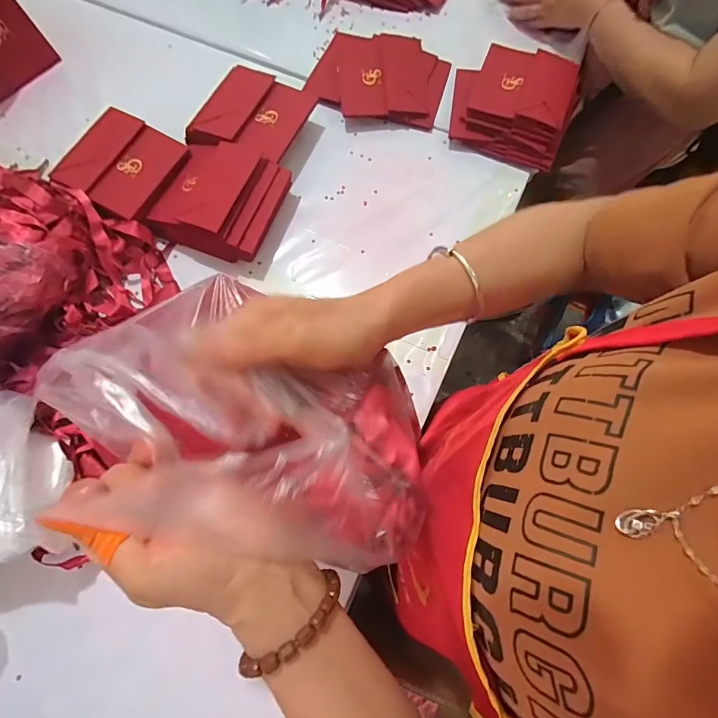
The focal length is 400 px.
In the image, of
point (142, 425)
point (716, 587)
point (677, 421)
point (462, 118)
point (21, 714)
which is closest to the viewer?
point (716, 587)

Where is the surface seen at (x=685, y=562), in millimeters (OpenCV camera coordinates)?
(117, 73, 143)

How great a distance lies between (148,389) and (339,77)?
0.64 m

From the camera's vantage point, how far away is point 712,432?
0.15 metres

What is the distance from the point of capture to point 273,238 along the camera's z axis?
0.59m

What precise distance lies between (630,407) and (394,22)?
0.82 meters

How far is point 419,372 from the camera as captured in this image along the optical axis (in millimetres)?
528

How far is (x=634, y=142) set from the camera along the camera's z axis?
0.69 metres

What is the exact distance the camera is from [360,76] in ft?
2.11

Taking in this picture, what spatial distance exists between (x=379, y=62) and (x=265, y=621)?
0.76 metres

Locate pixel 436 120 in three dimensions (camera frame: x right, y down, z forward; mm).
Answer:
(124, -379, 637)

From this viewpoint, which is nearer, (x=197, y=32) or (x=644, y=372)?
(x=644, y=372)

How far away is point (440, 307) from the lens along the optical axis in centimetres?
26.9

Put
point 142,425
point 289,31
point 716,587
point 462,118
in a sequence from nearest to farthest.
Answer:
point 716,587 → point 142,425 → point 462,118 → point 289,31

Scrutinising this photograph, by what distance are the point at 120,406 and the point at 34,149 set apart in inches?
27.38

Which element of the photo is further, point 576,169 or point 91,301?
point 576,169

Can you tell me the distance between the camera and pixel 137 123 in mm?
582

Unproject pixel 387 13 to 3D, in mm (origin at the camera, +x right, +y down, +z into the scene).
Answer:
(50, -610, 706)

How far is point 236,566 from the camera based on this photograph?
19.3 cm

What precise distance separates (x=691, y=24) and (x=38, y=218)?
0.90 m

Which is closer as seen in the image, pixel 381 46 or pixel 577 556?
pixel 577 556

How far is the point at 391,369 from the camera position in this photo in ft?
0.93

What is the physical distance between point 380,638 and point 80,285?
1.992ft
